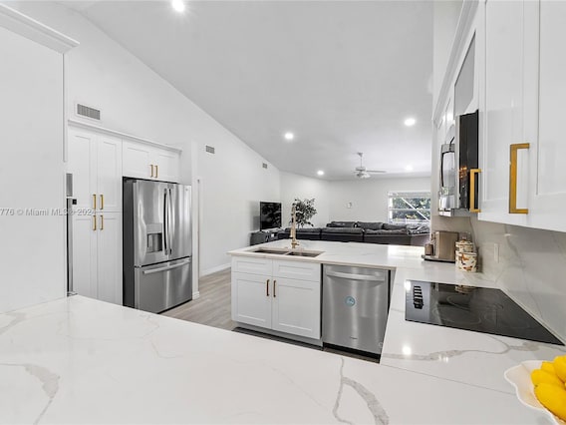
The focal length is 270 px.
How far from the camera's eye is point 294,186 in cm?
946

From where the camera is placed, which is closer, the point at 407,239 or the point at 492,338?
the point at 492,338

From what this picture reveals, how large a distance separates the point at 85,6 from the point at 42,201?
12.2 ft

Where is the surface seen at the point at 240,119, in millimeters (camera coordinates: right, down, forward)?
(-882, -1952, 5631)

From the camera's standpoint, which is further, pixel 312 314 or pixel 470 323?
pixel 312 314

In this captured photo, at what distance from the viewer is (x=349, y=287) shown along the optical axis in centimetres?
238

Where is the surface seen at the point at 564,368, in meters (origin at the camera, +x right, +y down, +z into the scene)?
(0.50, 0.28, 0.47)

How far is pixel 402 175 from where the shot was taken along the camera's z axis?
30.5 feet

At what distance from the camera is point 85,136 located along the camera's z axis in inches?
119

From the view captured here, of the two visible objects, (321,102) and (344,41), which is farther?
(321,102)

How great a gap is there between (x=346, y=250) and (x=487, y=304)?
168 centimetres

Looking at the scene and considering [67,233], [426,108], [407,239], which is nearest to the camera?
[67,233]

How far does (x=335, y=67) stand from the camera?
3.80m

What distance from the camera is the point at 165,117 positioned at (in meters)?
4.61

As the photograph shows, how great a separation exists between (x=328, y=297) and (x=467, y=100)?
1.85 metres

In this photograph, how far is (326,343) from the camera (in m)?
2.55

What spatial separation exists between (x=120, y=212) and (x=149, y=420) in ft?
11.1

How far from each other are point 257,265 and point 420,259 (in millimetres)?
1509

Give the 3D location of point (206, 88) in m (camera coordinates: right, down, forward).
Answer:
(-1.33, -2.17, 4.72)

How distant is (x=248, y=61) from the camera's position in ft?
13.0

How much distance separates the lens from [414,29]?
3.02 metres

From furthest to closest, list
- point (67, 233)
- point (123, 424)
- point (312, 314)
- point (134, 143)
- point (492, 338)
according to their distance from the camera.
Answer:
1. point (134, 143)
2. point (312, 314)
3. point (67, 233)
4. point (492, 338)
5. point (123, 424)

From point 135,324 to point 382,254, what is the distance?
2.27 meters
